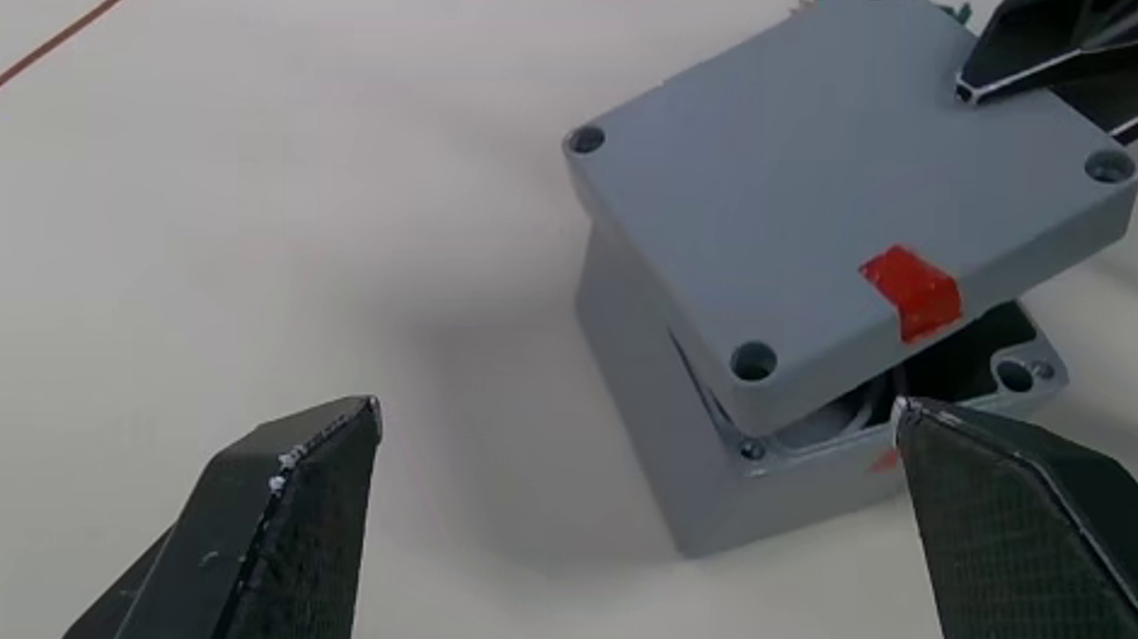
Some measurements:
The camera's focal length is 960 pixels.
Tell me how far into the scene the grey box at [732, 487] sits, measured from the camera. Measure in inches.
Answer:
6.8 in
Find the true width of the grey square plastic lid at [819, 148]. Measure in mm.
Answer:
67 mm
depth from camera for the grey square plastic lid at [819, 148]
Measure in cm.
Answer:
16.3 cm
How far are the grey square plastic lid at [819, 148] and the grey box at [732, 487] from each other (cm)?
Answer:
6.1 cm
